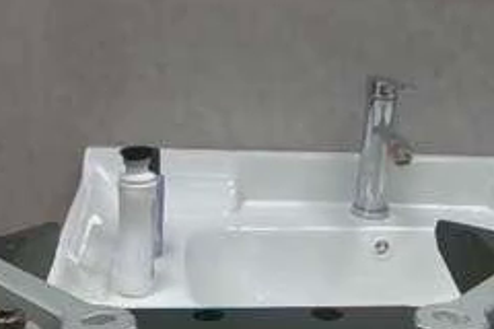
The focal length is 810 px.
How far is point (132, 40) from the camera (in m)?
1.104
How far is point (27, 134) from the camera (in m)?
1.112
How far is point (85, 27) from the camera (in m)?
1.098
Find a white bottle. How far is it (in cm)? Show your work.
Location: (136, 186)
Edge pixels: (131, 295), (139, 161)
Span in the image = sqrt((139 - 131)**2 + (295 - 161)**2) = 134 px
Physical span ~ 12.9 cm
Distance = focal length * physical span / span in the image = 810 * 12.9 / 134 = 78.0 cm
